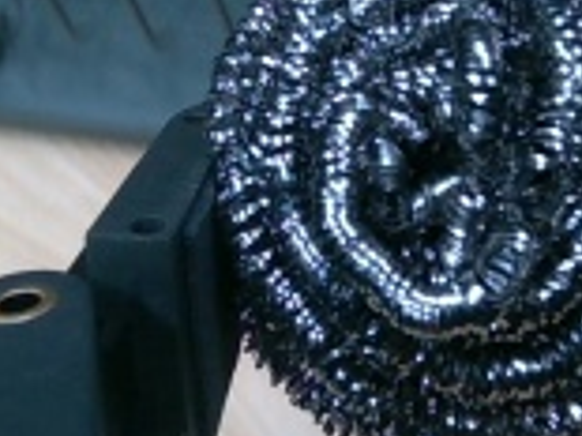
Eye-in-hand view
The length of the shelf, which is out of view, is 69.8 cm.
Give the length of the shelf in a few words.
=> 69.8 cm
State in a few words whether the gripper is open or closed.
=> Can't tell; only one side is visible.
What depth would a depth sensor at the camera report for the surface at 16,227, in m?
=> 0.276 m
How far away from the viewer does the surface at 568,242 sit, in m?
=> 0.073 m
So how far is the round steel-wool scourer at 482,148 from the surface at 467,20, in m?
=> 0.012 m
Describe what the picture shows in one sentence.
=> A shiny, coiled metal scourer is seen close up beside dark gripper parts, with a pale wood-like surface and a dark grey-blue object behind.
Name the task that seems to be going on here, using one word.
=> Grasping
How far from the camera would you say the round steel-wool scourer at 482,148 is, in m?
=> 0.074 m
